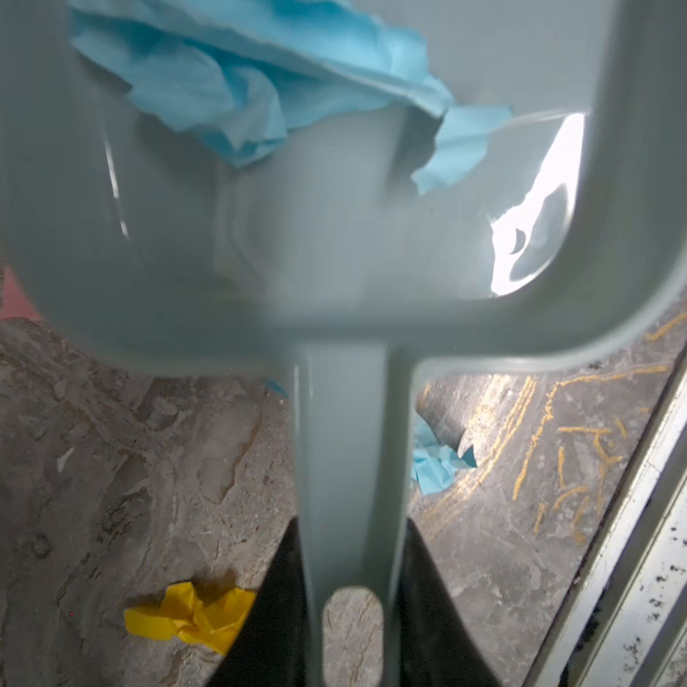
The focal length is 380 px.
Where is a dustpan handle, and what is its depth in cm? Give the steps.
Location: (352, 385)
Edge pixels: (298, 514), (405, 514)
Apparent size = 405 - 298 = 107 px
Real size ≈ 2.1 cm
Distance = focal length · real size / apparent size = 380 · 2.1 / 107 = 7.5 cm
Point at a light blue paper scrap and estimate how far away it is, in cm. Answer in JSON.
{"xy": [437, 461], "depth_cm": 15.7}
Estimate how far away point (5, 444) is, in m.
0.187
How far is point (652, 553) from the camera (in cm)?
16.5
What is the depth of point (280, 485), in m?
0.177
